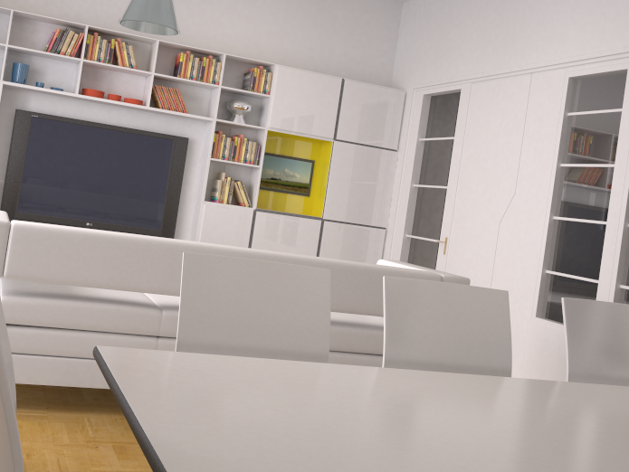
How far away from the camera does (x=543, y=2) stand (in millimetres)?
6532

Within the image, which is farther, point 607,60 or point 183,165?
point 183,165

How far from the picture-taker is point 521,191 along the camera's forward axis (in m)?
6.53

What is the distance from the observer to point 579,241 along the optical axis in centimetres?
593

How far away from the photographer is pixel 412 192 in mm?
8201

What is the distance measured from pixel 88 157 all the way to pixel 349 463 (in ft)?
22.0

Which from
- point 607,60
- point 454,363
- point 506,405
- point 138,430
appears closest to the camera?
point 138,430

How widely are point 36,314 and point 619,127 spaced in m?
4.12

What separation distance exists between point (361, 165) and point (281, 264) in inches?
235

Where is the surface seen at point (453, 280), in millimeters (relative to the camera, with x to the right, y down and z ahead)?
(757, 241, 4442)

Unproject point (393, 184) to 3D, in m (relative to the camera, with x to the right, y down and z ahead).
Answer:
(0.83, -0.54, 8.53)

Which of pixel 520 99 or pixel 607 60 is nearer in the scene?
pixel 607 60

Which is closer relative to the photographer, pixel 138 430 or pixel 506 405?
pixel 138 430

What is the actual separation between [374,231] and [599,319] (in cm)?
558

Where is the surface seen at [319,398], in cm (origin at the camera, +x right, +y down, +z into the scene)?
(1, 33, 169)

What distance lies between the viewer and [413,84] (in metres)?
8.40

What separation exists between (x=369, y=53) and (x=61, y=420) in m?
6.09

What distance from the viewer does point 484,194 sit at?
700 cm

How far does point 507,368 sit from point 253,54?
6117 millimetres

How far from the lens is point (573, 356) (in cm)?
282

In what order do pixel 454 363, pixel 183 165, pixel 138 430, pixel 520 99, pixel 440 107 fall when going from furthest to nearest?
pixel 440 107, pixel 183 165, pixel 520 99, pixel 454 363, pixel 138 430

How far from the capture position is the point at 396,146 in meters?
8.51

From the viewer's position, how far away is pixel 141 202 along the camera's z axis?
305 inches
